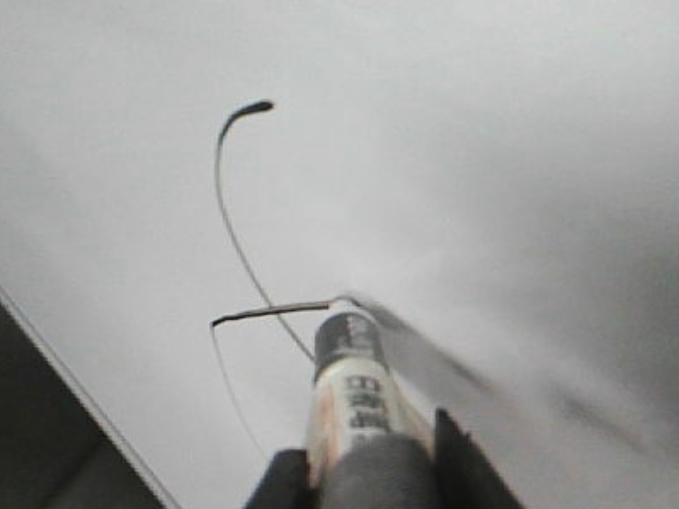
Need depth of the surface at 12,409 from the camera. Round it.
109 centimetres

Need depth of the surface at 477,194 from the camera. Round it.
15 centimetres

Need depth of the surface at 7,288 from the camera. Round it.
53 centimetres

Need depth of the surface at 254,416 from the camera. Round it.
30 centimetres

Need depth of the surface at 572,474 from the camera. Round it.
17 centimetres

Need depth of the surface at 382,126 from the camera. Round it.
17 centimetres

